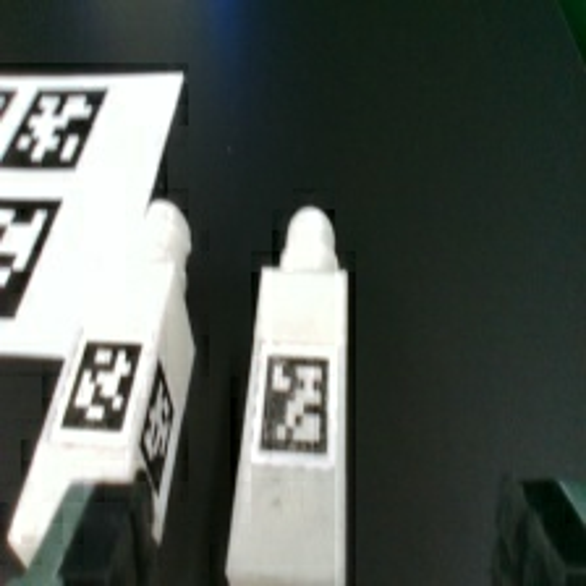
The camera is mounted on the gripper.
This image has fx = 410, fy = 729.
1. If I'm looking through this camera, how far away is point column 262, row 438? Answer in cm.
approximately 11.8 centimetres
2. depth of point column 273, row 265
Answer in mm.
approximately 188 millimetres
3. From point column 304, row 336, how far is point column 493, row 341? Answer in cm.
approximately 8.2 centimetres
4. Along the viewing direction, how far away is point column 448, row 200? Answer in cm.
approximately 19.9 centimetres
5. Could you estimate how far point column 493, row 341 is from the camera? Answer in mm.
approximately 164 millimetres
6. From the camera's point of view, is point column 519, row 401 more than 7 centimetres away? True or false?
true
